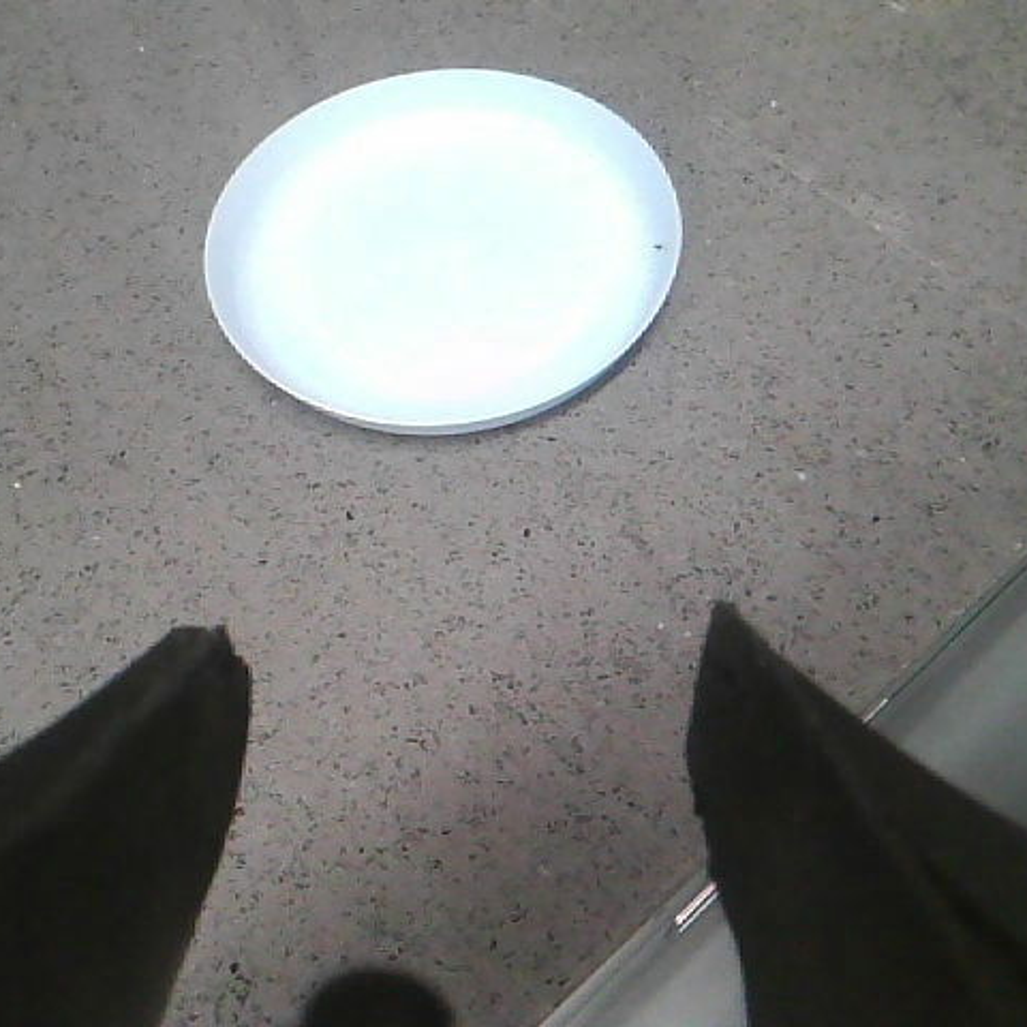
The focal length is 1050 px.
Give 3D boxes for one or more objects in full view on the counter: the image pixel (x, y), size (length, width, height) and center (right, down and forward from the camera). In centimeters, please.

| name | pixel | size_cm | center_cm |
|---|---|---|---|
| white plate | [426, 251] | [17.5, 17.3, 1.7] | [-2.9, -10.6, 41.0] |

